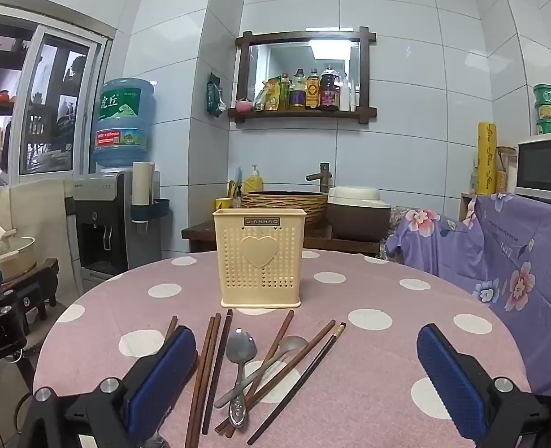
Between the spot at pixel (98, 174) and the spot at pixel (230, 39), the lens is nearest to the spot at pixel (98, 174).
Between the spot at pixel (214, 123) and the spot at pixel (100, 289), the lens is nearest to the spot at pixel (100, 289).
Between the spot at pixel (470, 326) and the spot at pixel (479, 265), the lens is nearest to the spot at pixel (470, 326).
The depth of the spot at pixel (451, 186) is one thousand two hundred thirty-one millimetres.
The straight-line distance between the spot at pixel (479, 265) and the spot at pixel (470, 326) is six hundred sixty-eight millimetres.
